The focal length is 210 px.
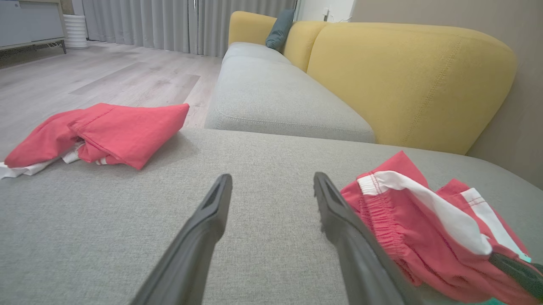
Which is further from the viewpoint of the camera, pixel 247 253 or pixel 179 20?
pixel 179 20

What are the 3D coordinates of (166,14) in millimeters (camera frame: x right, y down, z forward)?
(-1570, -2204, 2993)

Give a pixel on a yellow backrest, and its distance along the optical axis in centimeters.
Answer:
(407, 81), 64.1 centimeters

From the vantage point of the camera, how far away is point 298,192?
0.28m

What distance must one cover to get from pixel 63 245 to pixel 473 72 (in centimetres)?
88.8

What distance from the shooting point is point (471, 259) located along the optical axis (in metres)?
0.16

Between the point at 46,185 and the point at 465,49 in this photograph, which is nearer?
the point at 46,185

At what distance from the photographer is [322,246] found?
0.22 metres

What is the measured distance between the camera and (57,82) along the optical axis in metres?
1.45

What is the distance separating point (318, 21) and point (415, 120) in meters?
1.38

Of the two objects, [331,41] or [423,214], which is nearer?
[423,214]

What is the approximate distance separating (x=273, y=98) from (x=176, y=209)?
0.54m

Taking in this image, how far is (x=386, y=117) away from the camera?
0.71 metres

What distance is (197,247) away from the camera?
68 millimetres

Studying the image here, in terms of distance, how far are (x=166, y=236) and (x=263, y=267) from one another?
3.92 inches

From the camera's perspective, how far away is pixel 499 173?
486 mm

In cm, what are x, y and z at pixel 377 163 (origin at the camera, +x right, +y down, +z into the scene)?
(19.8, 0.4, 38.6)

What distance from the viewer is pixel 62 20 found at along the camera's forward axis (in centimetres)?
205.8
